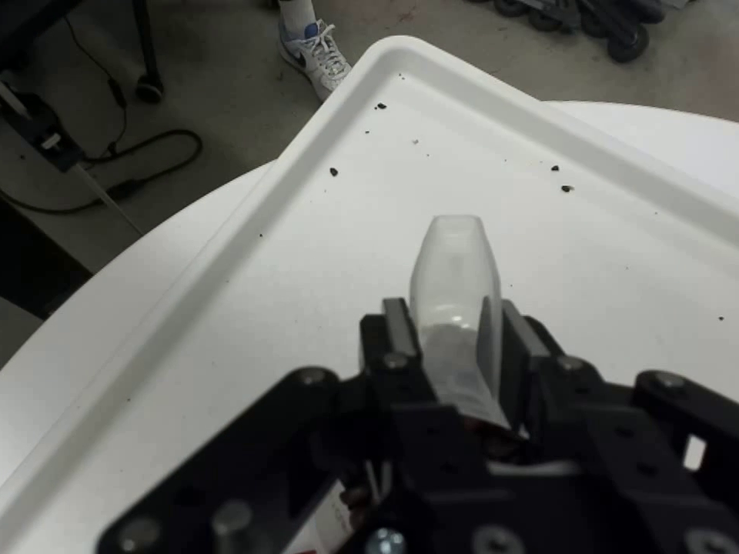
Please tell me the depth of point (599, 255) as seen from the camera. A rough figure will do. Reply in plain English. The camera is 394 mm from point (599, 255).
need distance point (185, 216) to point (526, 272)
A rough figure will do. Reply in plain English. Looks like 242 mm.
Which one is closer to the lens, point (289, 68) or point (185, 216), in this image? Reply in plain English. Point (185, 216), I think.
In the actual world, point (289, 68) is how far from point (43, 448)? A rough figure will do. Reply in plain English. Just about 1133 mm.
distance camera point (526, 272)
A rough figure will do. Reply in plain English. Estimated at 388 mm.
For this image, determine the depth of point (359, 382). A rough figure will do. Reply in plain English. Depth: 129 mm.
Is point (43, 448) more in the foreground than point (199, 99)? yes
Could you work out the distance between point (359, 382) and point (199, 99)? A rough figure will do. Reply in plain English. It's about 1264 mm.
